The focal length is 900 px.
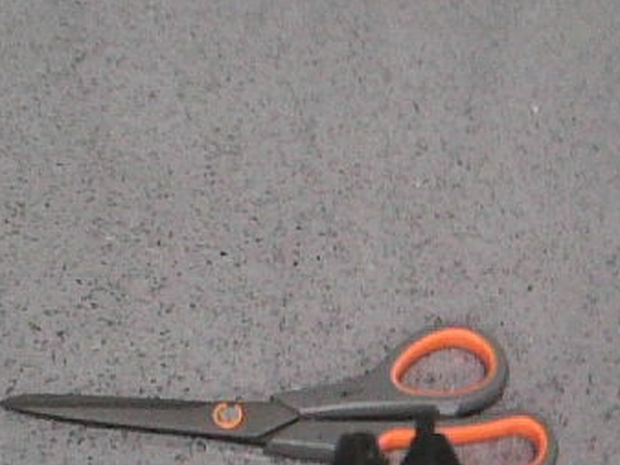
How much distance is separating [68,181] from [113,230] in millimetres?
36

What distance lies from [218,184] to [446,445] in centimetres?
32.2

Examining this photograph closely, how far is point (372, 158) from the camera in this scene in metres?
0.436

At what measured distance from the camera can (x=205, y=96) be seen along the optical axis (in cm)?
46.0

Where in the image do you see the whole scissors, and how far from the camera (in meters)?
(341, 412), 0.331 meters

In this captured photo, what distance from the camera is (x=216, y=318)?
368 mm

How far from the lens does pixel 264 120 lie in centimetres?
45.1

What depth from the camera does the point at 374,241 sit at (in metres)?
0.400

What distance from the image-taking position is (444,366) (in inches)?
14.04

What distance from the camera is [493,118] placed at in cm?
46.2

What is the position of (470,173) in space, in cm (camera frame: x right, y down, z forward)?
(7.7, -2.8, 43.2)

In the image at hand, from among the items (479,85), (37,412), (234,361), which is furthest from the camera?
(479,85)

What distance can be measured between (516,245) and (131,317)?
169 millimetres

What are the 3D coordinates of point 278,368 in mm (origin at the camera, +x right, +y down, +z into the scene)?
(-12, 53, 353)

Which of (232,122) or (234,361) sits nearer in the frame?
(234,361)

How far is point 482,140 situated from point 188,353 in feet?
0.614

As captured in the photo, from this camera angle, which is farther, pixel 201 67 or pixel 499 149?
pixel 201 67

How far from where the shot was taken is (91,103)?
1.481 feet
